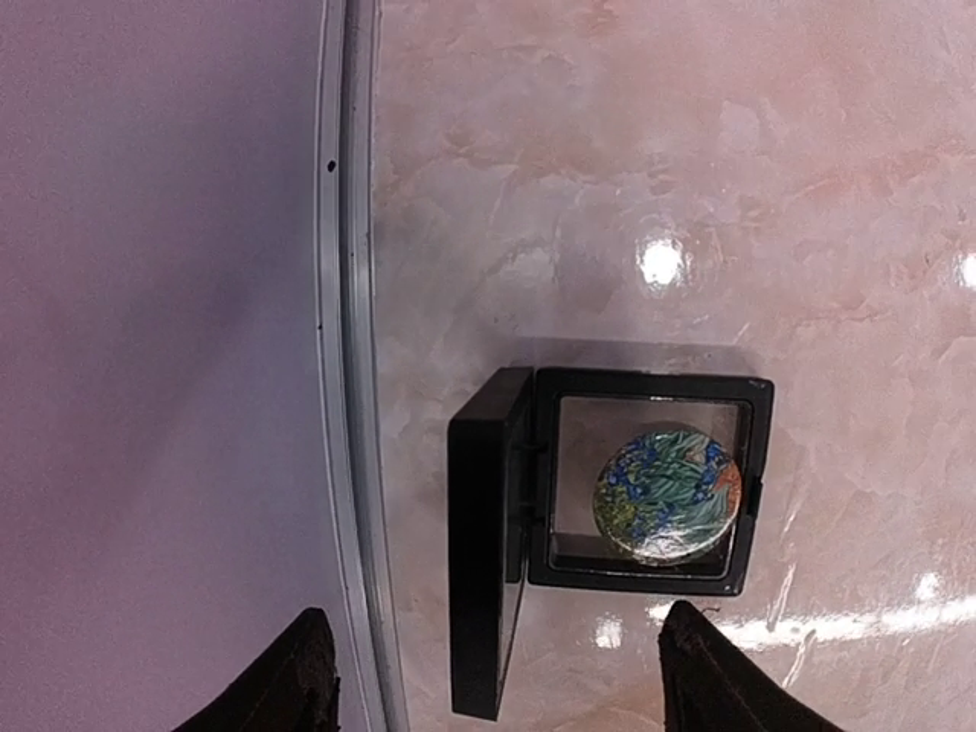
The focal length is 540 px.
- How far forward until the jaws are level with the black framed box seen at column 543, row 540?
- approximately 59 mm
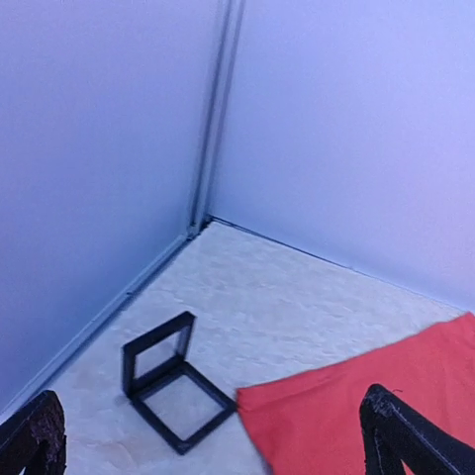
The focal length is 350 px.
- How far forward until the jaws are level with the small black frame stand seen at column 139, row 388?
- approximately 139 mm
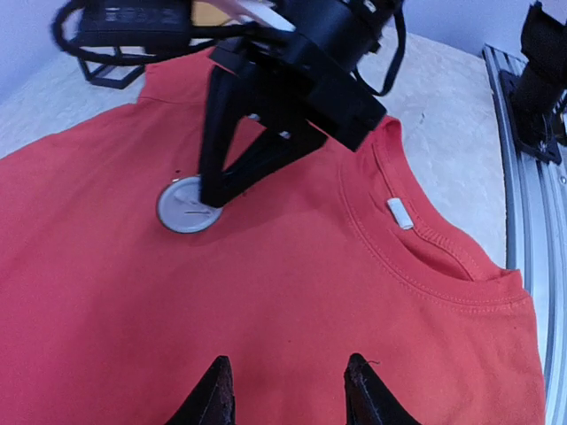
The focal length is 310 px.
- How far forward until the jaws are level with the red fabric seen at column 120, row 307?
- approximately 77 mm
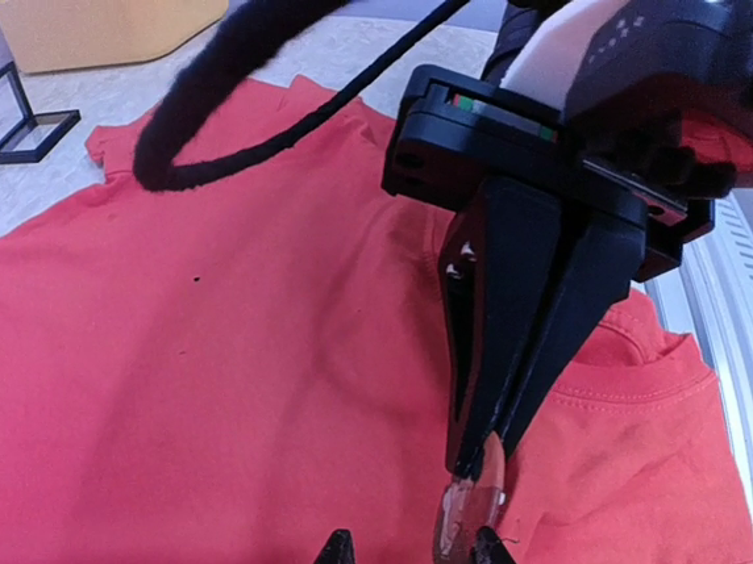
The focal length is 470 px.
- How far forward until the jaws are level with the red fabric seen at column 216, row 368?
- approximately 103 mm
